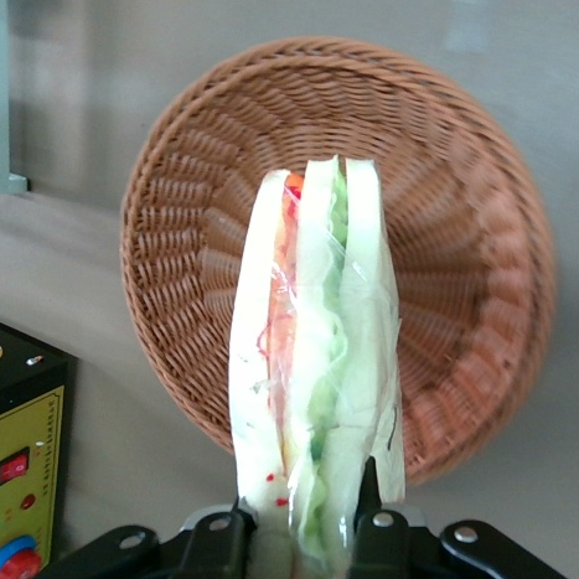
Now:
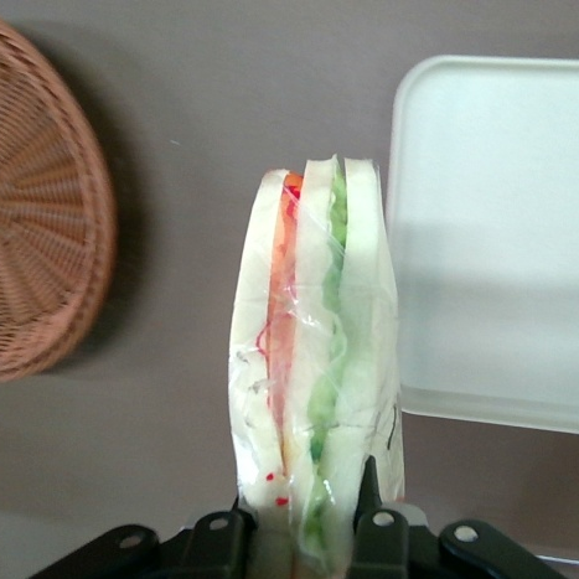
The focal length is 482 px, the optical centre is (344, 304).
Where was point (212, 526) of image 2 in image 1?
on the gripper
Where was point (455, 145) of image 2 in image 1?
out of view
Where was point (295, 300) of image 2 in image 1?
moved
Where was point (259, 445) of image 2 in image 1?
moved
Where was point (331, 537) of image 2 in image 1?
moved
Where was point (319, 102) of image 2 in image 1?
out of view
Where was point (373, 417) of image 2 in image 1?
moved
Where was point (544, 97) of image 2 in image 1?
out of view
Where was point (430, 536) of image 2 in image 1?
on the gripper
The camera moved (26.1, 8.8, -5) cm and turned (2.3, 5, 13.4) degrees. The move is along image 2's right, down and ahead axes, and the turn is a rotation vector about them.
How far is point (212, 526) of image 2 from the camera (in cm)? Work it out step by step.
In image 1: it moves with the camera, so can't triangulate
Depth: about 11.3 cm
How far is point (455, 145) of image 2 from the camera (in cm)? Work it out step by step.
In image 1: out of view, so can't triangulate
Depth: about 33.9 cm
